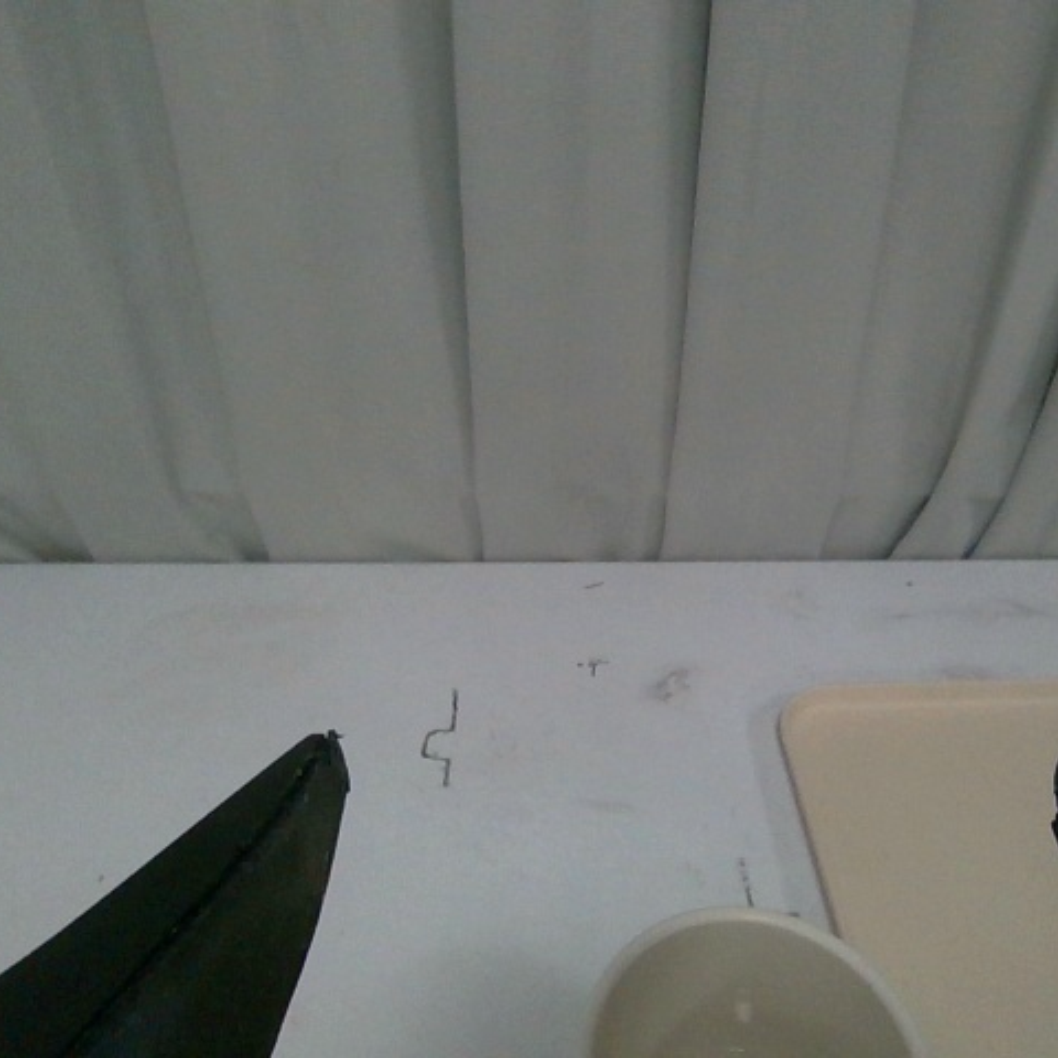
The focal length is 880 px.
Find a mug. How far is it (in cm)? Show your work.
Pixel: (719, 981)
Endpoints: (600, 983), (884, 983)
Span in the image = 884 − 600 = 284 px
True span ≈ 8.4 cm
Distance from the camera = focal length × true span ÷ span in the image = 880 × 8.4 ÷ 284 = 26.0 cm
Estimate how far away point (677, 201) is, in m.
0.443
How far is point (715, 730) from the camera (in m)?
0.462
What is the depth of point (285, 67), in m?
0.400
